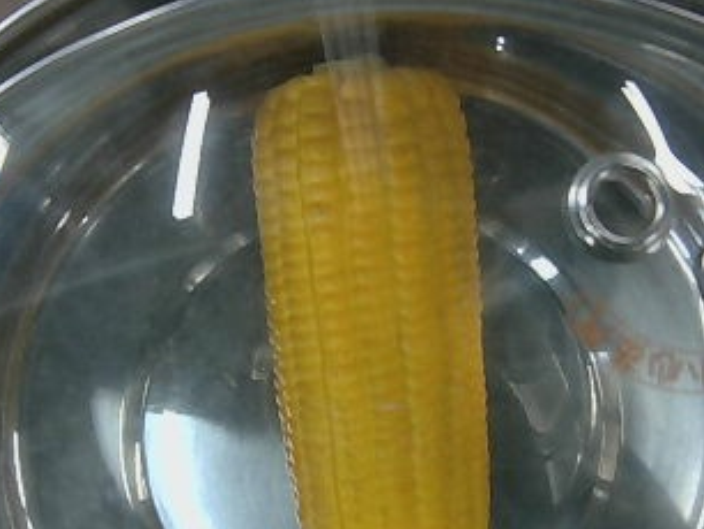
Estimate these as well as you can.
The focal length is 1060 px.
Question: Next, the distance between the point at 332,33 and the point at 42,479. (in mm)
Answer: 138

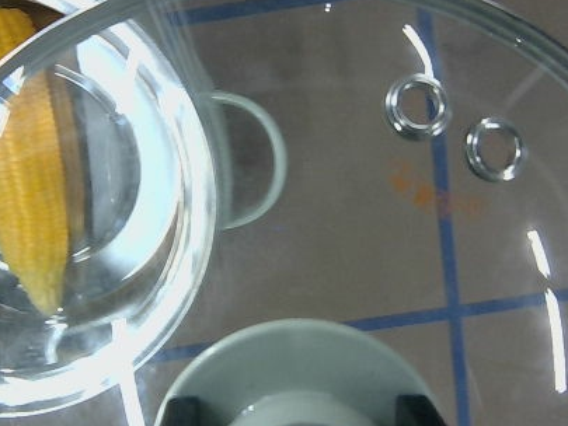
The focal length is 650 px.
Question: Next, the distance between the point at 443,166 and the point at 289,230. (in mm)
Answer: 106

